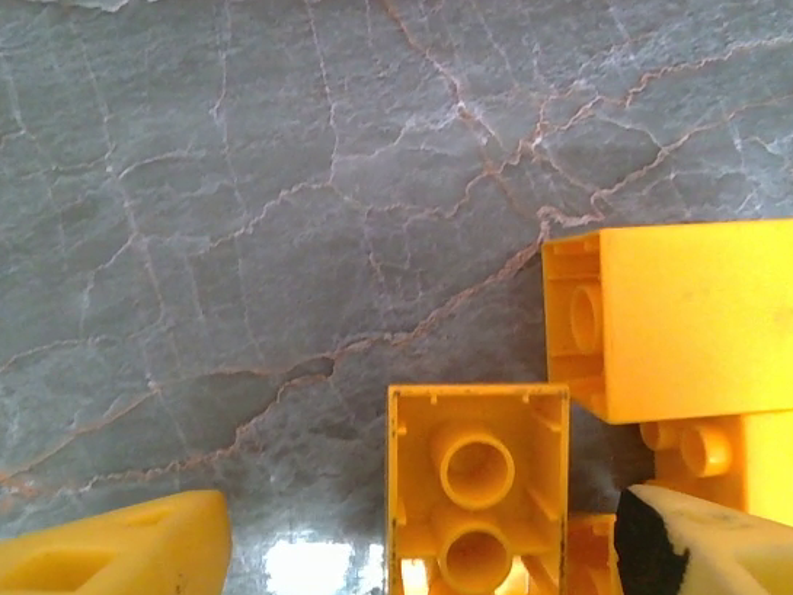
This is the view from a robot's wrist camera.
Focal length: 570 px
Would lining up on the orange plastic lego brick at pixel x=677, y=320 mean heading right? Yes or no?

Yes

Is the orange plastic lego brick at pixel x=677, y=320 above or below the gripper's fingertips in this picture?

Above

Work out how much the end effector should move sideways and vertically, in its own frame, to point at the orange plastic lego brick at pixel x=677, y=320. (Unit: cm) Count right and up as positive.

(4.3, 3.0)

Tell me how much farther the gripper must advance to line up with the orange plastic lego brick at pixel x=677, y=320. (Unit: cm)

1.4

